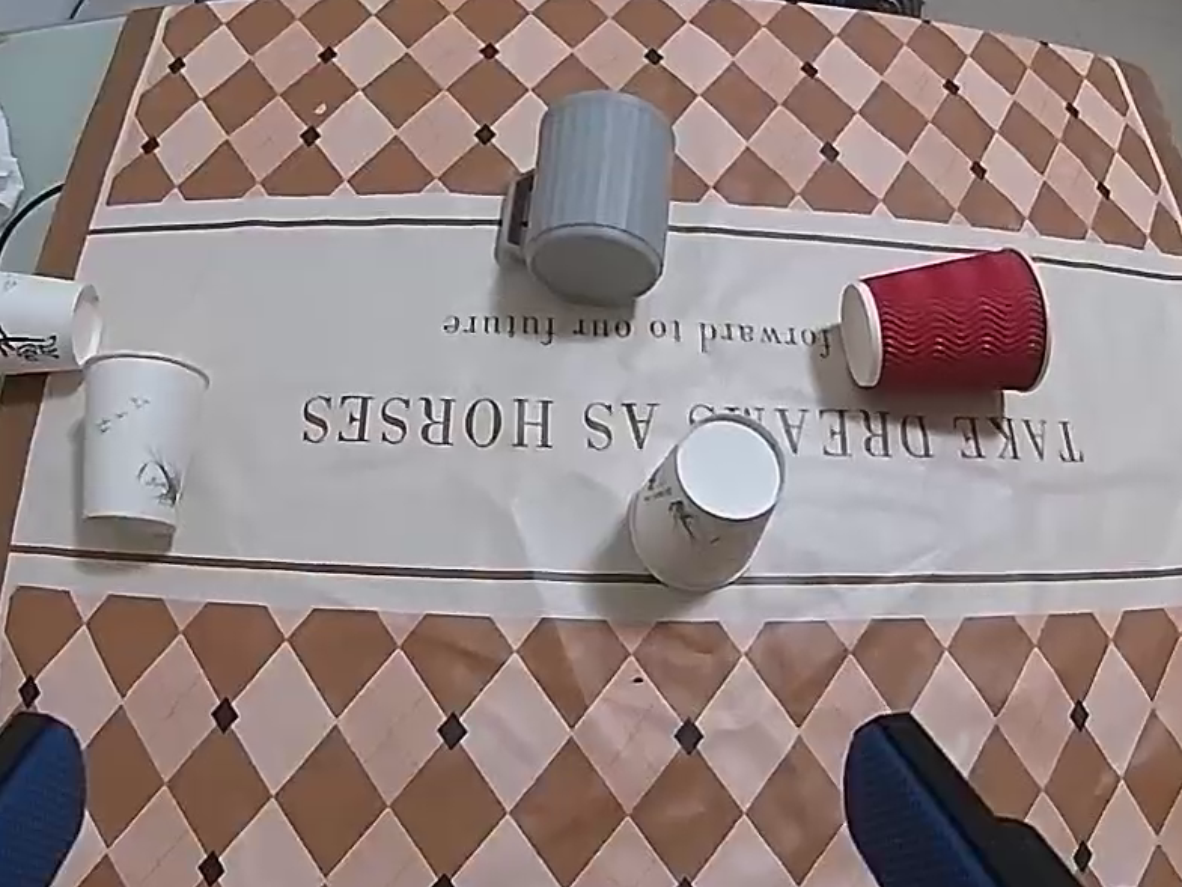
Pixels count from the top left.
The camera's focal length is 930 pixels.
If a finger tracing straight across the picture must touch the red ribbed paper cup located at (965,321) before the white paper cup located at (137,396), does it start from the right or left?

Right

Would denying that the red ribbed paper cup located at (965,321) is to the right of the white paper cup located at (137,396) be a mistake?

Yes

